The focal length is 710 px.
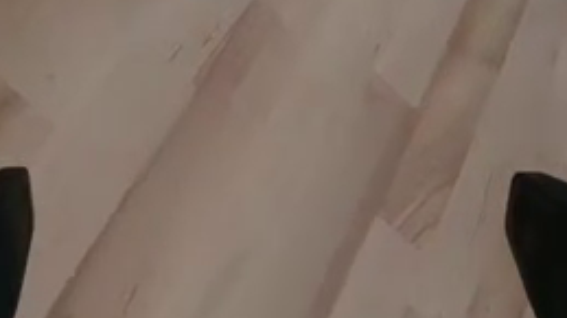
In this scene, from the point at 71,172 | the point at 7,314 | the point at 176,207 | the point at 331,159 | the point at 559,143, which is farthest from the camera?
the point at 559,143

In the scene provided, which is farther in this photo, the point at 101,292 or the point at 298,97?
the point at 298,97

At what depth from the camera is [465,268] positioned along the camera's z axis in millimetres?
486

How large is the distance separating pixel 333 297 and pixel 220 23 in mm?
172

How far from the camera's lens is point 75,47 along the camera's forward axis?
35.8 centimetres

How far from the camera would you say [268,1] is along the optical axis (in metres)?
0.430

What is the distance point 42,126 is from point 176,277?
104mm

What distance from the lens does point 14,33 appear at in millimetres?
341

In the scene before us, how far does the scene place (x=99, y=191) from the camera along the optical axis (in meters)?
0.355

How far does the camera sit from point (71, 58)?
14.01 inches

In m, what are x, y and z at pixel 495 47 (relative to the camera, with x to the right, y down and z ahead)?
(0.158, -0.085, 0.540)

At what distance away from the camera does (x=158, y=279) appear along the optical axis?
36.6 centimetres

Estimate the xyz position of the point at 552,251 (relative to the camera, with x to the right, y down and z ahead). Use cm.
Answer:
(3.6, 1.2, 10.2)

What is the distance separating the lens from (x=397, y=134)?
47.1cm

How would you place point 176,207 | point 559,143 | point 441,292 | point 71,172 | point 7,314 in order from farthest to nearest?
point 559,143, point 441,292, point 176,207, point 71,172, point 7,314

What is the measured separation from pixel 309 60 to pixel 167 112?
0.105 meters

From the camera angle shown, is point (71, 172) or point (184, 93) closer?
point (71, 172)

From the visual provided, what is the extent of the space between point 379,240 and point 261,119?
0.353 feet

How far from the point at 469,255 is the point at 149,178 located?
23.3 centimetres

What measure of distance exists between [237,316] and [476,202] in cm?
20.0

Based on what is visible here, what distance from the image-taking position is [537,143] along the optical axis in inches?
21.53

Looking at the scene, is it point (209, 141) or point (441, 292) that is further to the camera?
point (441, 292)

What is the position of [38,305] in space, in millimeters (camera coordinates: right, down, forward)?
(-116, 69, 332)
